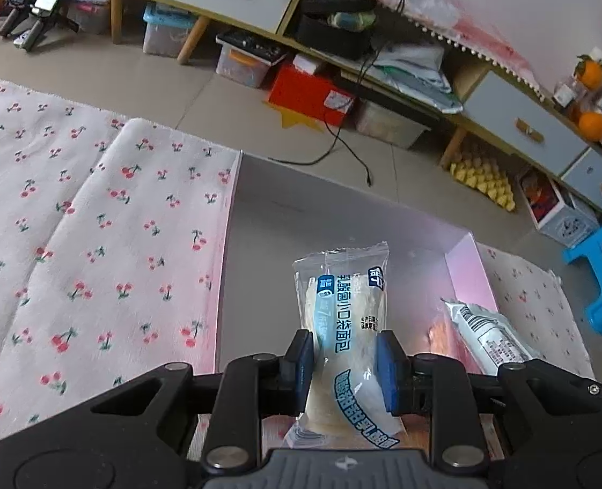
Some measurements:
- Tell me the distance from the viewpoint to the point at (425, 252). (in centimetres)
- 40.4 centimeters
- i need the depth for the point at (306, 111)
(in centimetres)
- 108.1 centimeters
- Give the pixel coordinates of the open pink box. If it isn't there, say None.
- (471, 280)
